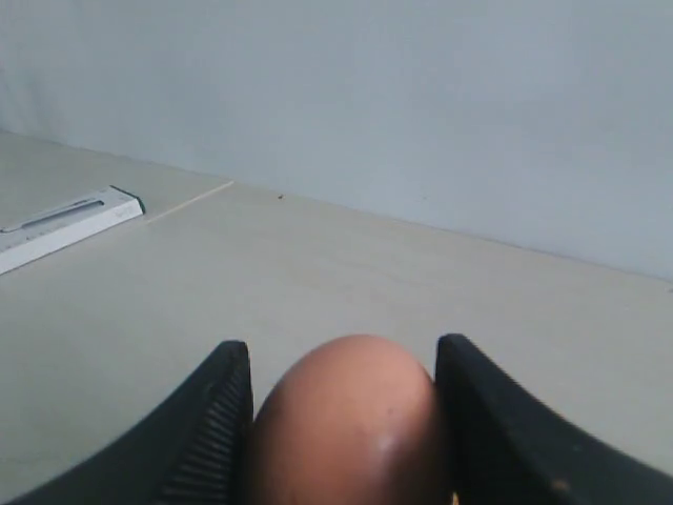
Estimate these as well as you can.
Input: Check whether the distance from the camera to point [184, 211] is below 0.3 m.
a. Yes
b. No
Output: b.
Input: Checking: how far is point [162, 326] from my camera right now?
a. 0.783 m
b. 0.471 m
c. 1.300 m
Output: b.
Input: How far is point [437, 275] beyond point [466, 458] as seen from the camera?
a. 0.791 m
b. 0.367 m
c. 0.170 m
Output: b.
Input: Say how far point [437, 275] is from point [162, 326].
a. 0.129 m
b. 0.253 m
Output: b.
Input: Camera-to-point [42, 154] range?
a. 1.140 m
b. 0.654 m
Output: a.
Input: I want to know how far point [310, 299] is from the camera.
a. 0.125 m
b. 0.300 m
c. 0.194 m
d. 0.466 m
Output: d.
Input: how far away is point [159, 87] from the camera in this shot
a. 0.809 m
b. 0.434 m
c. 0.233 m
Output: a.
